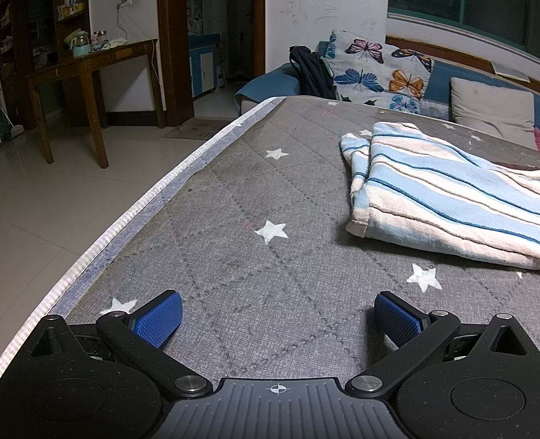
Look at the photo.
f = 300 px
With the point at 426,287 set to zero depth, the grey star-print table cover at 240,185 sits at 9.7 cm.
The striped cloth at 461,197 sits 19.9 cm from the camera.
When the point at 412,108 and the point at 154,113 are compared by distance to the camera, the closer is the point at 412,108.
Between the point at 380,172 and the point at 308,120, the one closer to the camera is the point at 380,172.
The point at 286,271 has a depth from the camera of 18.0 cm.
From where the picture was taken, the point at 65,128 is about 264.7 cm away.
